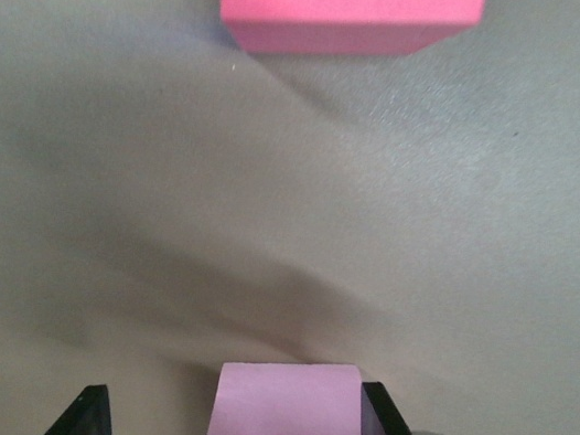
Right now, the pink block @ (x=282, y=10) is 13.0 centimetres from the gripper tips.
